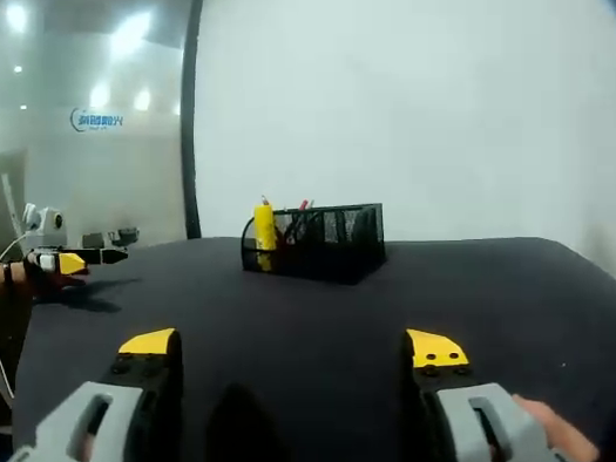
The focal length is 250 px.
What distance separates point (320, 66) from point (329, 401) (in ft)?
2.467

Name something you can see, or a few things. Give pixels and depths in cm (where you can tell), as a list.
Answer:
- black mesh holder (320,240)
- black desk (485,292): 22.1 cm

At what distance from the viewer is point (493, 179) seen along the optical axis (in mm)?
420

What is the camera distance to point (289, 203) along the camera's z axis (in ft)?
2.453

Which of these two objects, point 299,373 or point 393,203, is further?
point 393,203

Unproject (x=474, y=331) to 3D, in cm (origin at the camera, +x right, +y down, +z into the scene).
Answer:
(13.9, 8.4, 15.9)

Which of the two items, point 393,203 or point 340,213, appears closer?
point 340,213

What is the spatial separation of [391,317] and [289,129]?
63.6 centimetres

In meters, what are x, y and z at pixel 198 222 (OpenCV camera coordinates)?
(-0.489, -0.037, 1.040)

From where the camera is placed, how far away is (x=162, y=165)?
917 mm

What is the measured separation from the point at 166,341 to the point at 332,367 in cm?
11.2

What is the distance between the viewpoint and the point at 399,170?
548 millimetres

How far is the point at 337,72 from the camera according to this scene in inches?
22.92

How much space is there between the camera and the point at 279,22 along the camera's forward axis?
64.7cm

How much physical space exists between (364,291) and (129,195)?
0.952m

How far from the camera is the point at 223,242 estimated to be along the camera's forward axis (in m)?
0.810

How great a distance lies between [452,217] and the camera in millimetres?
493
